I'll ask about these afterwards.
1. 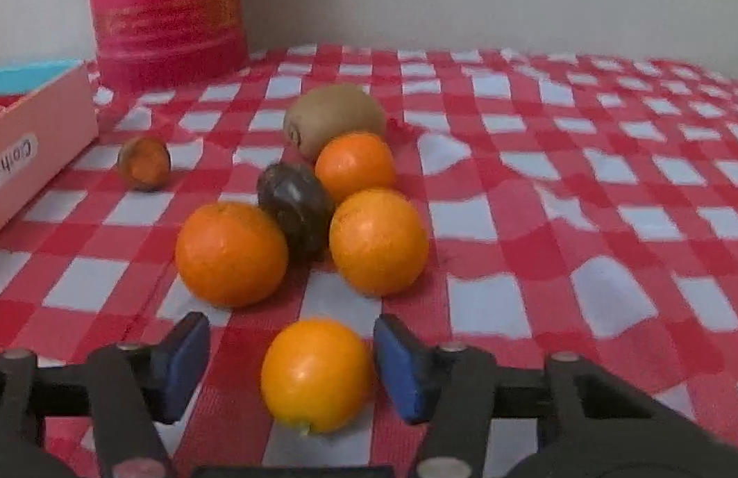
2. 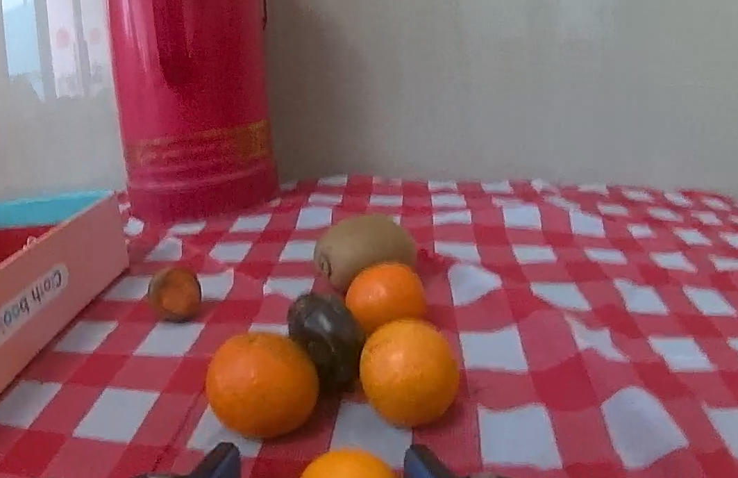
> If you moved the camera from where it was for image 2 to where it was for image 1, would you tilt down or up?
down
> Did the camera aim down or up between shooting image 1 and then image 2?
up
